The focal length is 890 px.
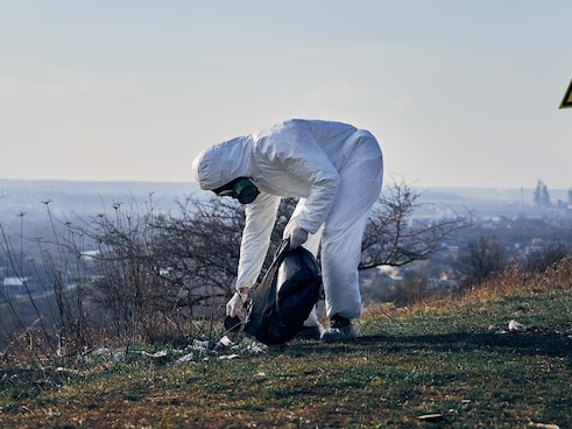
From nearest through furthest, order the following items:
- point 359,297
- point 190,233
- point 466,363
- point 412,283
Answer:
point 466,363 < point 359,297 < point 190,233 < point 412,283

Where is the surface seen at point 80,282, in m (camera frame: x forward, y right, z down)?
(9.95, -2.27, 0.76)

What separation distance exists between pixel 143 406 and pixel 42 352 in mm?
2729

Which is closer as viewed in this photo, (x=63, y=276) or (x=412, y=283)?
(x=63, y=276)

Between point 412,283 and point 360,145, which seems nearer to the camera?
point 360,145

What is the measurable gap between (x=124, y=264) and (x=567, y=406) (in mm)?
5452

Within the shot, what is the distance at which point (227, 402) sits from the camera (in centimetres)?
611

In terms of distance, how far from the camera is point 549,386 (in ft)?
20.4

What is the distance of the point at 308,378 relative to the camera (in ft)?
21.9

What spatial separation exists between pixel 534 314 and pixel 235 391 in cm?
465

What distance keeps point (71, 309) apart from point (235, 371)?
9.76 feet

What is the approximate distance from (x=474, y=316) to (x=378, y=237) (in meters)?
9.43

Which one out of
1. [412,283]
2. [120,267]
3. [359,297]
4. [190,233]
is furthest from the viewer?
[412,283]

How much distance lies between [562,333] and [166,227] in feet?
32.7

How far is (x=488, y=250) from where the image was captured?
3141 cm

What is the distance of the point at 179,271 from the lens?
53.2 ft

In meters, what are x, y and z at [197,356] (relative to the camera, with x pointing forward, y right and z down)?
(8.02, -0.79, 1.27)

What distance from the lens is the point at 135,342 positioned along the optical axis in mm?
8812

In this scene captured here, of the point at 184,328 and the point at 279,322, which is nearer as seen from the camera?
the point at 279,322

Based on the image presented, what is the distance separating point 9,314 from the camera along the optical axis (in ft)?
34.7

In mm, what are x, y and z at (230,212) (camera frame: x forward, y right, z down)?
(17737, -1108, -35)

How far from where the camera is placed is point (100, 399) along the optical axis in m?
6.37

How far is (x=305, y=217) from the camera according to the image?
7932mm
